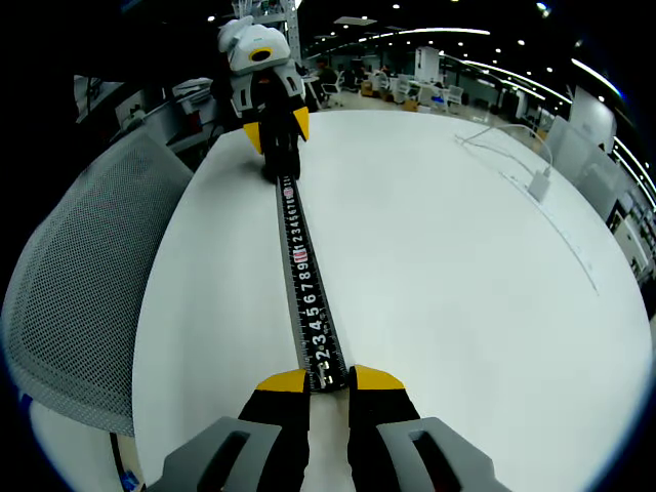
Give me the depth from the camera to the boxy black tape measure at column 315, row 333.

Roughly 13.4 cm from the viewpoint.

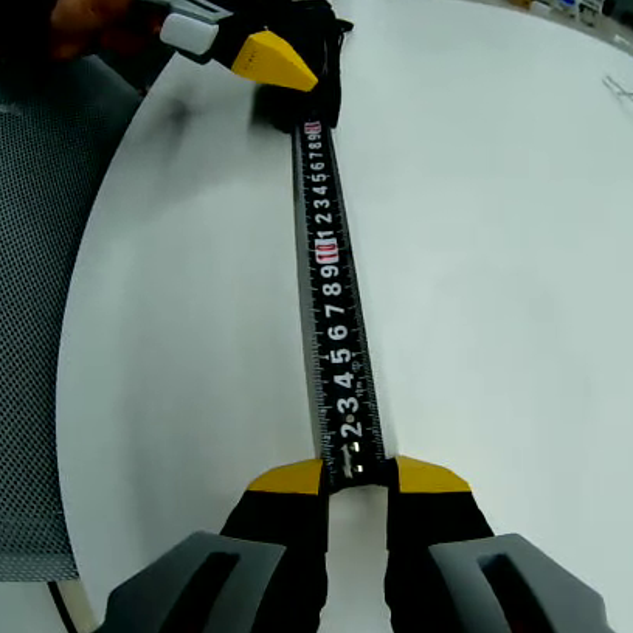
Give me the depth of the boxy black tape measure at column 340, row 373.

Roughly 11.9 cm from the viewpoint.

